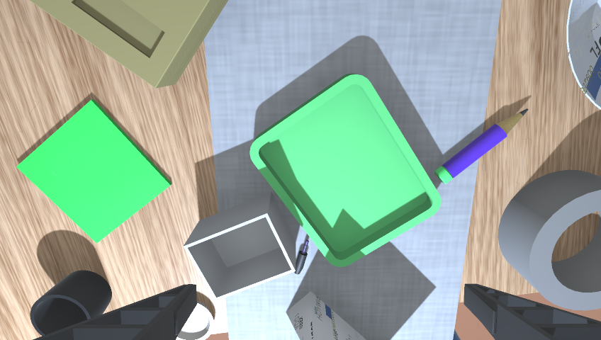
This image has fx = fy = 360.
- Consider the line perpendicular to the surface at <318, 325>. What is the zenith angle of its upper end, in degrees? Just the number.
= 90
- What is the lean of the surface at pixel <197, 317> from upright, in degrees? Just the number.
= 90
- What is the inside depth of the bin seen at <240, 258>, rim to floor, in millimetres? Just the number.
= 46
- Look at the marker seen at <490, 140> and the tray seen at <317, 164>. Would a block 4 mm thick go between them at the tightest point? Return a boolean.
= True
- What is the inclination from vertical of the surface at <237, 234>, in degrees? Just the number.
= 90
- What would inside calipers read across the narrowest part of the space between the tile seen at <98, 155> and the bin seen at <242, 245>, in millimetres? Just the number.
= 42
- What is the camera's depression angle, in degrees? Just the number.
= 73
